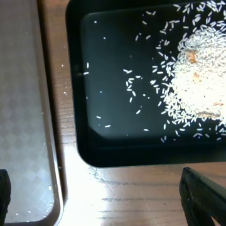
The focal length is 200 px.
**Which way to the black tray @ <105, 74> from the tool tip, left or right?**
right

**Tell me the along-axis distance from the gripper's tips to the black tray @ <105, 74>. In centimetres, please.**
17.5

